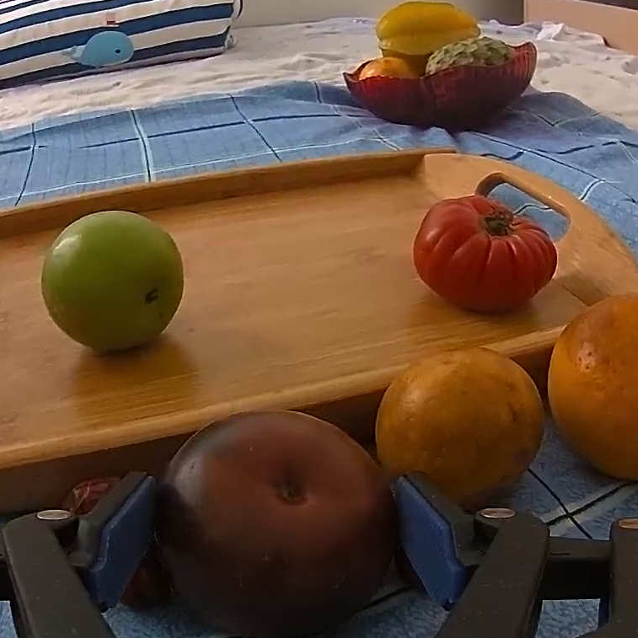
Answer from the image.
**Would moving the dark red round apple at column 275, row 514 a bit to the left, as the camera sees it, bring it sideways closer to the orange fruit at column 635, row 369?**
No

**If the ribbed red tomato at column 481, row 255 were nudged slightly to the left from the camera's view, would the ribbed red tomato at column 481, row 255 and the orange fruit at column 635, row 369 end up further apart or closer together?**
Further apart

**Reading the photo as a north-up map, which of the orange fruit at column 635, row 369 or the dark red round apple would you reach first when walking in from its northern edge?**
The orange fruit

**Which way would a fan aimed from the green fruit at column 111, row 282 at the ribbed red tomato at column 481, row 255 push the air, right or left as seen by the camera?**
Right

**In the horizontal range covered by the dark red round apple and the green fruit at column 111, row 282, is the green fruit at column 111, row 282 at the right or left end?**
Left

